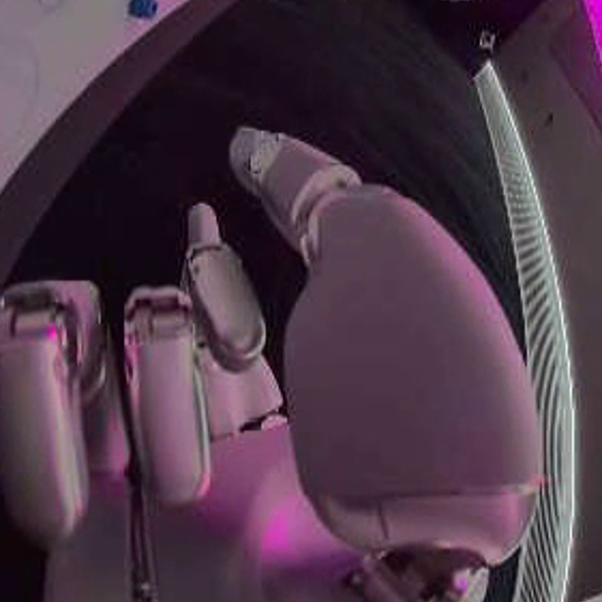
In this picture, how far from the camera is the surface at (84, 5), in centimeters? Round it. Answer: The depth is 12 centimeters.
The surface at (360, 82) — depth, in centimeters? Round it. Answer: 112 centimeters or so.
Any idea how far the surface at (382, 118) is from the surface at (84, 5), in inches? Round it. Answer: roughly 47 inches
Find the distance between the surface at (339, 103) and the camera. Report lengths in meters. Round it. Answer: 0.99 meters.
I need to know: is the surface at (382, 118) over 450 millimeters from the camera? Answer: yes
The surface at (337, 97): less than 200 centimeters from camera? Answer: yes
